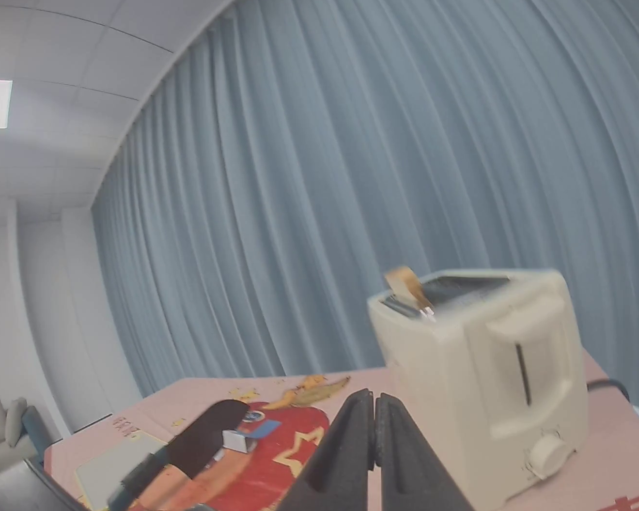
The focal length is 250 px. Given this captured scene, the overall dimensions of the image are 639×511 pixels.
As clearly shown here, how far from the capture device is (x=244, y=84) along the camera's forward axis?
122.6 centimetres

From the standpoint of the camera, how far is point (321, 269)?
107.2 cm

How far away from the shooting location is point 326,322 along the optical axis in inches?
44.68

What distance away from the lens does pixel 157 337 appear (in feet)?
6.91

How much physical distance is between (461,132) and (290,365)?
1.27 metres

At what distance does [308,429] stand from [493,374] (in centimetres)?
31.4

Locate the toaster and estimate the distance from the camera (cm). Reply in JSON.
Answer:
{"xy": [483, 379], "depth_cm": 11.6}

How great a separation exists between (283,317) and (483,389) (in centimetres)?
116.5

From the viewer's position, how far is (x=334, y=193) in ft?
3.33

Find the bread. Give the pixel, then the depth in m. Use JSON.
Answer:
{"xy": [406, 285], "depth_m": 0.214}

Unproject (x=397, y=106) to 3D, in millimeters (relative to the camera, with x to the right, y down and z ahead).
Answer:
(280, -587, 863)

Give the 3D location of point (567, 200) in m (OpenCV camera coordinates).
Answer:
(0.802, -0.200, 0.566)

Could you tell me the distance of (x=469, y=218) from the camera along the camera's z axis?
73.8 cm

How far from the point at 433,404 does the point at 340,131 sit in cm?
103.0

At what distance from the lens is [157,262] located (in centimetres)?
190.3

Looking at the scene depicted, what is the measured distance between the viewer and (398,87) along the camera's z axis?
848 millimetres

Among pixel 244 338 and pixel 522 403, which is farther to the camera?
pixel 244 338

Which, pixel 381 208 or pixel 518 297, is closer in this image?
pixel 518 297

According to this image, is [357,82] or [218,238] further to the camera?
[218,238]
